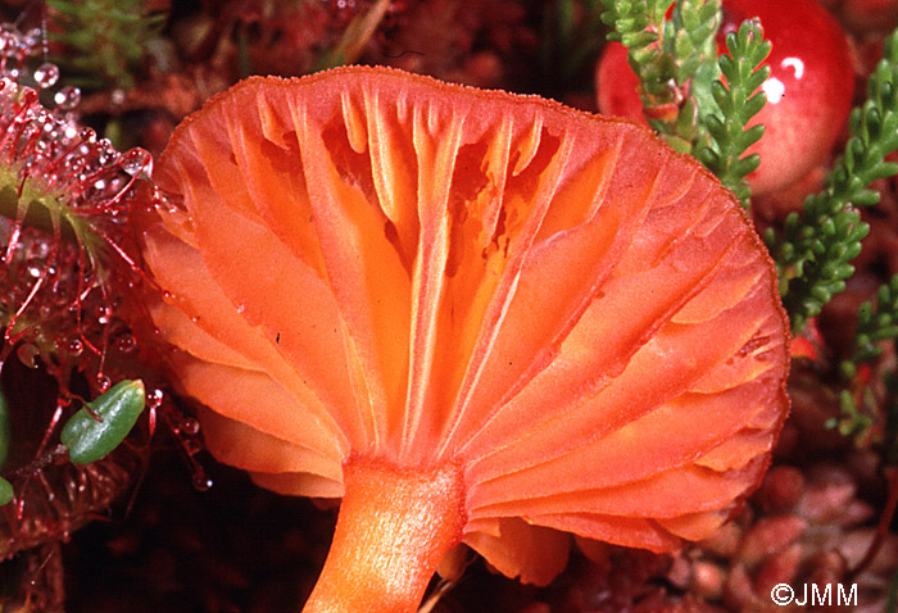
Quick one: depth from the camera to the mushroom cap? 5.5 cm
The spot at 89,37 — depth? 7.4 cm
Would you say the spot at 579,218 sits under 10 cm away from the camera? yes
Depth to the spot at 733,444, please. 6.1 cm
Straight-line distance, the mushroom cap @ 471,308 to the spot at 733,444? 1.4 cm
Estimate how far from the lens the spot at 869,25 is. 8.3 cm
